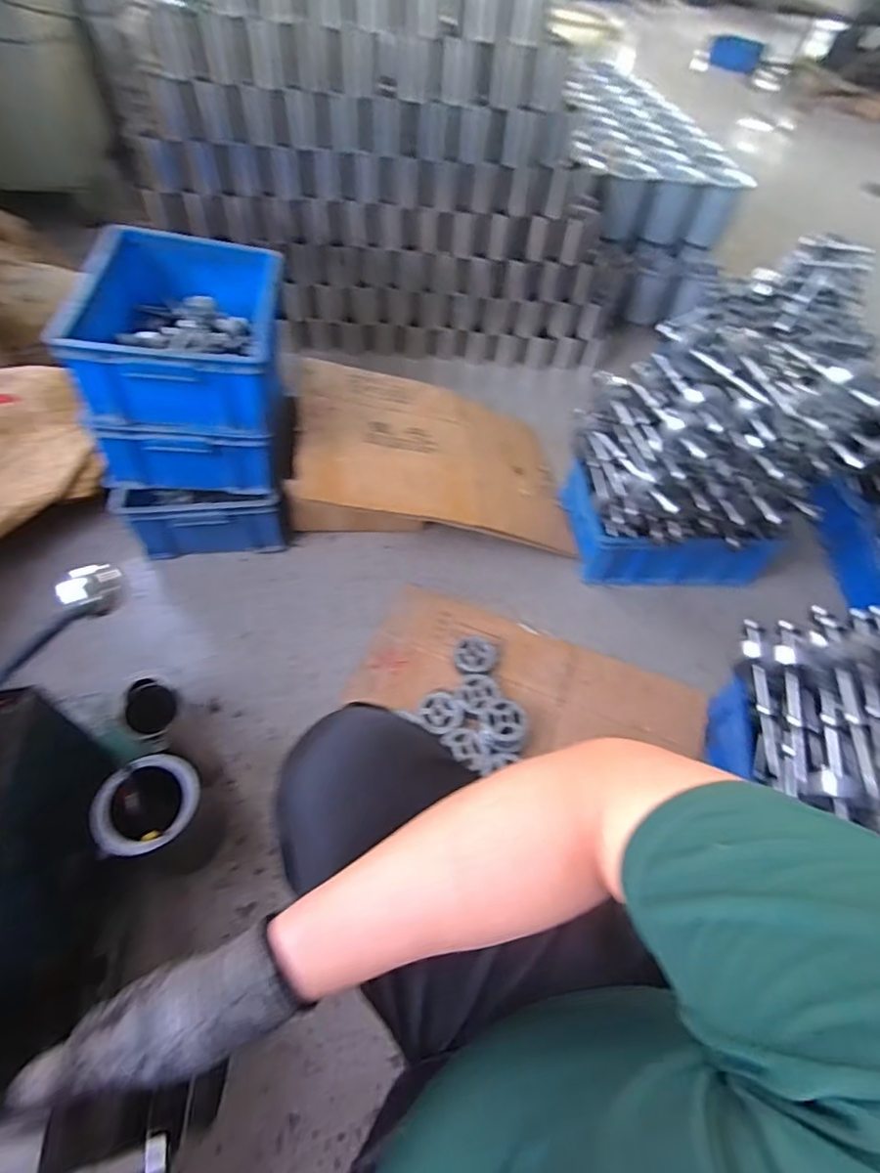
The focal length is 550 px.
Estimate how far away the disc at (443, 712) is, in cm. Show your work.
Opposite edges: (414, 712), (464, 712)
True size ≈ 8.7 cm
Size in pixels = 464 - 414 = 50 px
Depth = focal length · true size / size in pixels = 550 · 8.7 / 50 = 95.7 cm
